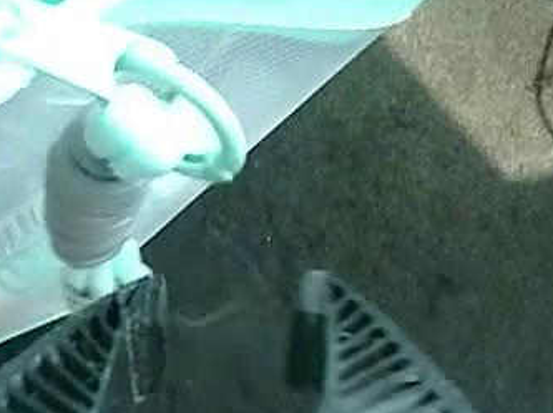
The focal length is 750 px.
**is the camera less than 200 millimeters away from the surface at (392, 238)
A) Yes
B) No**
B

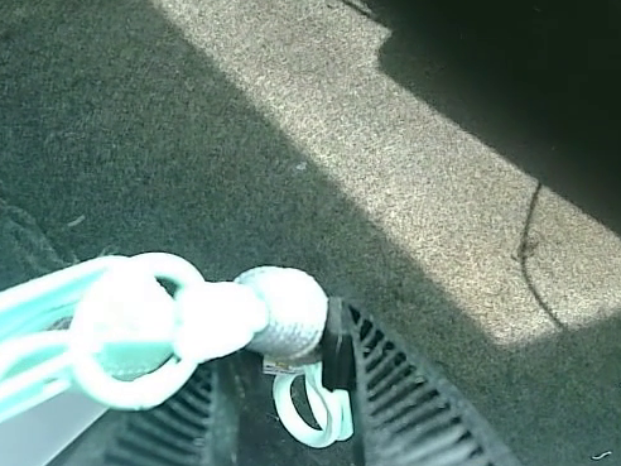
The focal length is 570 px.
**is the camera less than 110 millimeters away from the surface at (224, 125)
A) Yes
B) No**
B

